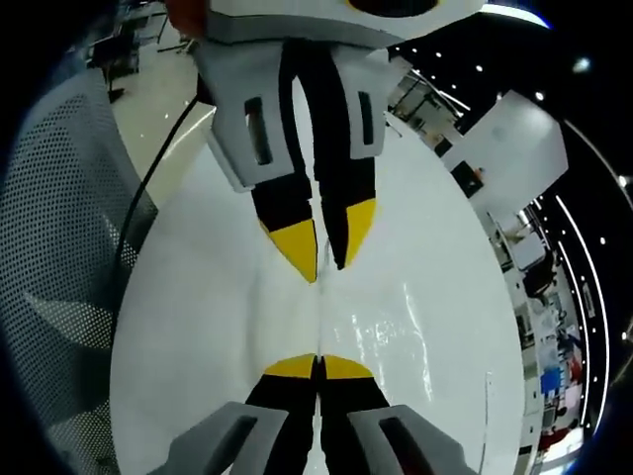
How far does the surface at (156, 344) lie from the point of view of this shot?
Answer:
11.2 cm
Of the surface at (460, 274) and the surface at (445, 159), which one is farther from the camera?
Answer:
The surface at (445, 159)
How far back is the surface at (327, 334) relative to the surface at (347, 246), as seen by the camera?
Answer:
6.5 cm
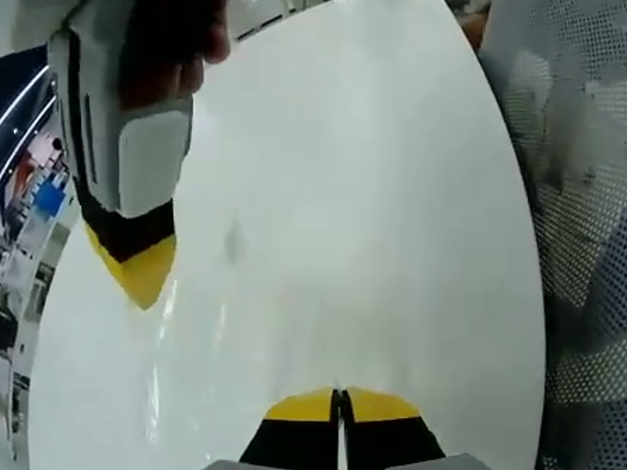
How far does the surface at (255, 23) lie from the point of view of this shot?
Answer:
402.4 cm
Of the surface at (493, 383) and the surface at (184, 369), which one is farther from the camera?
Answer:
The surface at (184, 369)
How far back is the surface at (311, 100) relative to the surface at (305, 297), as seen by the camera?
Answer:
13.3 cm
